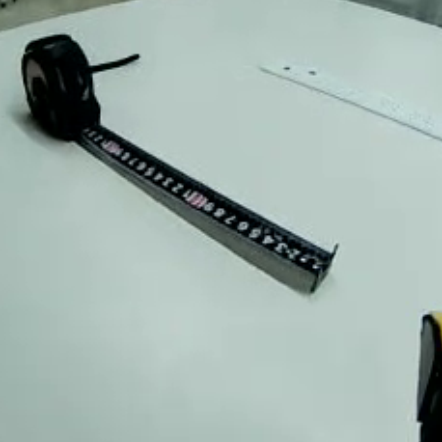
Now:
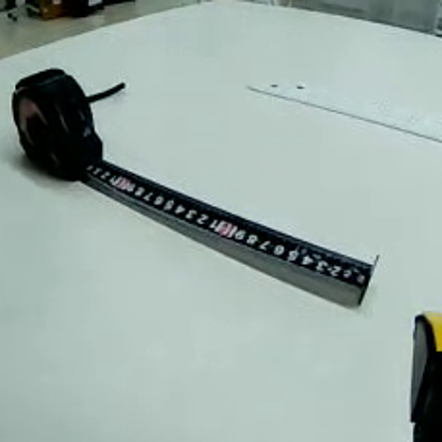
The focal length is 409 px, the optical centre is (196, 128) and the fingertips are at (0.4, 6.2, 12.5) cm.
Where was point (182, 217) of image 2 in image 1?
[159, 184]
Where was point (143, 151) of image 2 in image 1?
[145, 121]
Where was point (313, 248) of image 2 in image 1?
[276, 228]
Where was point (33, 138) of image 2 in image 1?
[37, 98]
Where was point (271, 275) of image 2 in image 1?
[233, 251]
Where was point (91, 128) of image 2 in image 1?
[90, 93]
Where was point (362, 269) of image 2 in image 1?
[321, 255]
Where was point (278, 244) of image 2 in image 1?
[243, 220]
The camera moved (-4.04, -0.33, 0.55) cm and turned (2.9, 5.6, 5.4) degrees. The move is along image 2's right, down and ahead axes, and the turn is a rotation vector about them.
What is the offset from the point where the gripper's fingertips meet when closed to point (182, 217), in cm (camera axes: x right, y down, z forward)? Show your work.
In image 1: (159, 184)
Lens distortion: small
With the camera's turn undone = (159, 184) rotated by (-2.9, -5.6, -5.4) degrees = (124, 211)
Disparity in x = 124 - 182 = -58 px
Pixels from centre = 124 - 196 = -72 px
Depth = (focal length * move right - pixels from centre * move ahead) / disparity = (409 * (-4.04) - (-72) * 0.55) / (-58) = (-1652.36 - (-39.6)) / (-58) = -1612.76 / (-58) = 27.8 cm
Right of the camera = (x - centre x) * depth / focal length = (182 - 196) * 27.8 / 409 = -1.0 cm
Down from the camera = (y - centre y) * depth / focal length = (217 - 128) * 27.8 / 409 = 6.0 cm
From the fingertips = (right, down, depth) - fingertips = (-1.0, 6.0, 27.8) - (0.4, 6.2, 12.5) = (-1.4, -0.2, 15.3) cm
Between the fingers? no
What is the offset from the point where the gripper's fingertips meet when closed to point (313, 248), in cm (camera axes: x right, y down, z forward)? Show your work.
In image 1: (276, 228)
Lens distortion: large, but it has little effect on this depth
With the camera's turn undone = (276, 228) rotated by (-2.9, -5.6, -5.4) degrees = (246, 242)
Disparity in x = 246 - 313 = -67 px
Pixels from centre = 246 - 196 = 50 px
Depth = (focal length * move right - pixels from centre * move ahead) / disparity = (409 * (-4.04) - 50 * 0.55) / (-67) = (-1652.36 - 27.5) / (-67) = -1679.86 / (-67) = 25.1 cm
Right of the camera: about 7.6 cm
Down from the camera: about 7.8 cm
From the fingertips = (right, down, depth) - fingertips = (7.6, 7.8, 25.1) - (0.4, 6.2, 12.5) = (7.2, 1.6, 12.6) cm
Between the fingers? no
